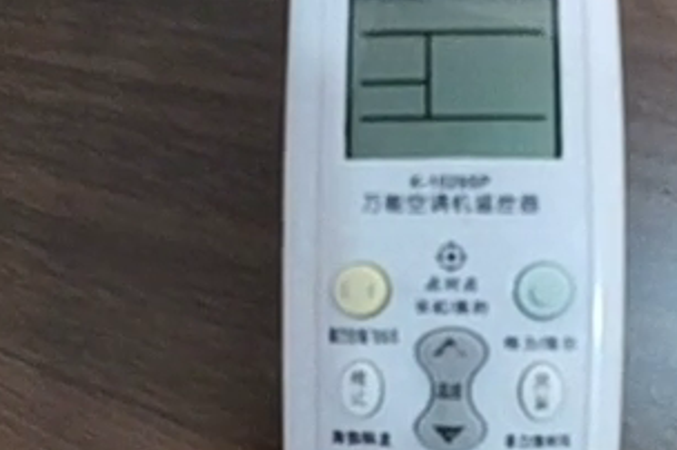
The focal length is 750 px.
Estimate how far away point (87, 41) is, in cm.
13.6
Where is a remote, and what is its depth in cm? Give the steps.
Position in the image: (453, 243)
Edges: (283, 304), (622, 304)
Apparent size = 622 - 283 = 339 px
Actual size ~ 4.8 cm
Distance = focal length * actual size / apparent size = 750 * 4.8 / 339 = 10.6 cm
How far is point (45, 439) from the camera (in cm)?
13.1
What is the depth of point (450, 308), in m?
0.10
